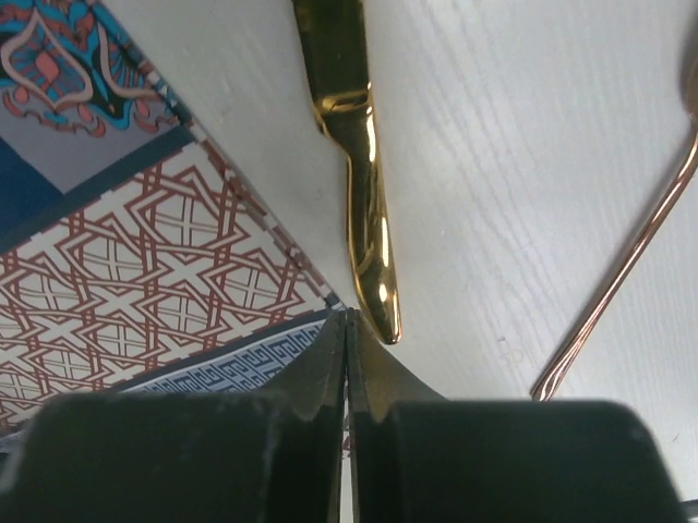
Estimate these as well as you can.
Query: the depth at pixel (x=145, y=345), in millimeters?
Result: 200mm.
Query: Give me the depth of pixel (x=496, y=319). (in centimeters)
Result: 19.2cm.
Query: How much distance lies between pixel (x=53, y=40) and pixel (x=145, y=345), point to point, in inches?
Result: 5.2in.
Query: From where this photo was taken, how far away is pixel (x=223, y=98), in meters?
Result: 0.128m.
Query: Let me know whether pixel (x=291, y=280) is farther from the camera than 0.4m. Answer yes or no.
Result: No.
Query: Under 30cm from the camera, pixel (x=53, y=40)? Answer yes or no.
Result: Yes.
